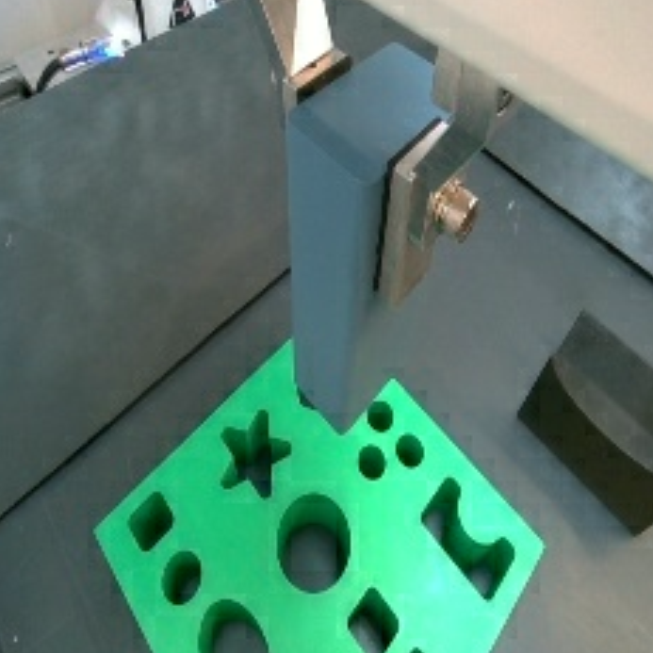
Check whether the distance from the camera to the green board seen at (187, 541) exceeds 20 inches. Format: JSON
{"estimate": false}
What's the depth to the point at (580, 360)? (in inches) Format: JSON
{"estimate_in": 16.8}
Which would the camera see as farther away: the point at (108, 334) or the point at (402, 614)? Format: JSON
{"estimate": "point at (108, 334)"}
